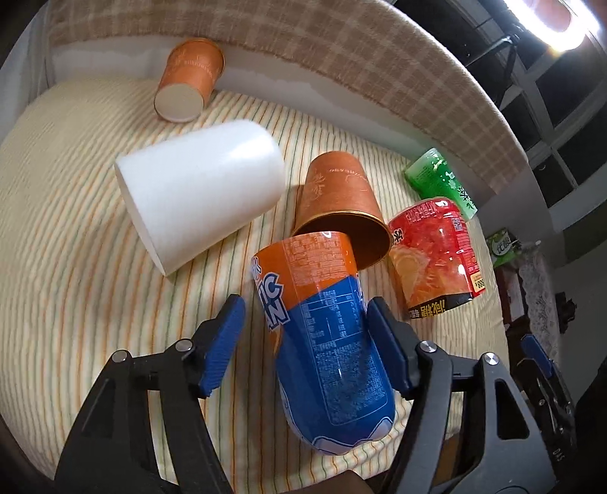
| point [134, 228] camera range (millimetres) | 137 |
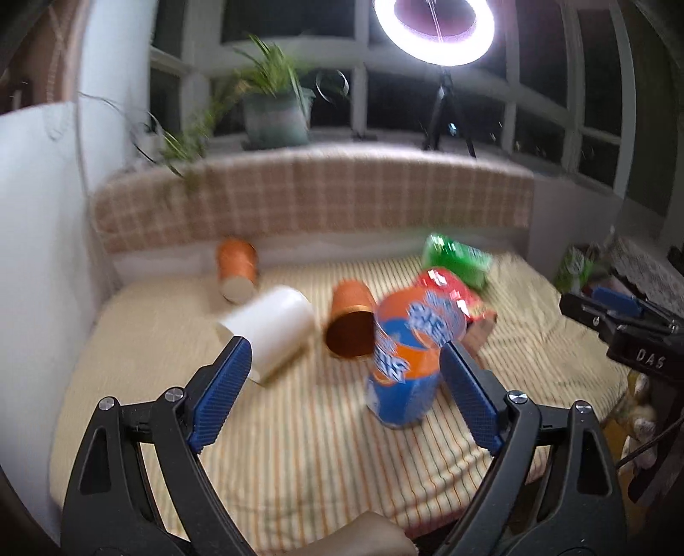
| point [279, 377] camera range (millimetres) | 271 |
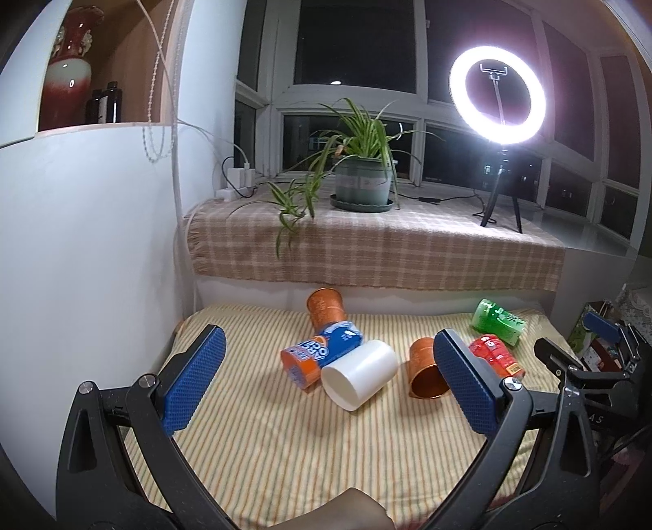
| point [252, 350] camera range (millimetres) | 406 |
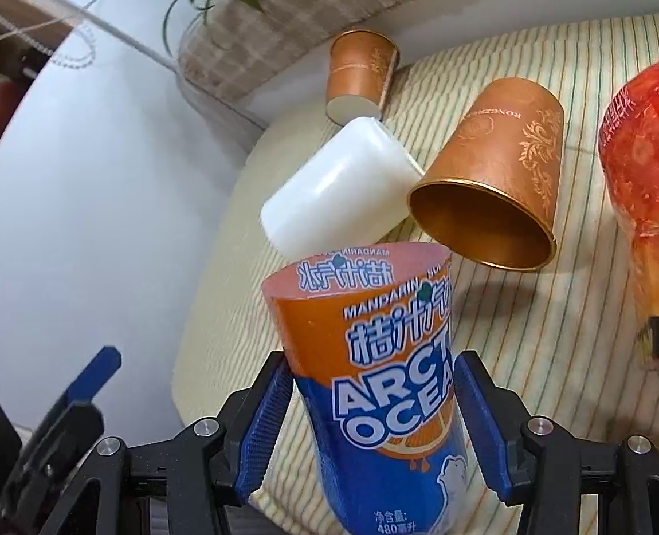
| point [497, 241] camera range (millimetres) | 173 |
